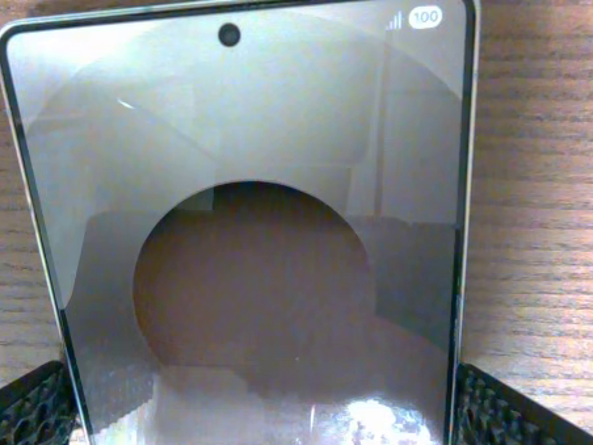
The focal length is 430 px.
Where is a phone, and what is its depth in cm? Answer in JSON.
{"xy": [242, 131], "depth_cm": 7.6}
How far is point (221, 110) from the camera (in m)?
0.075
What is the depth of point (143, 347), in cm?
9.0
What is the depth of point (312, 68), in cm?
7.3
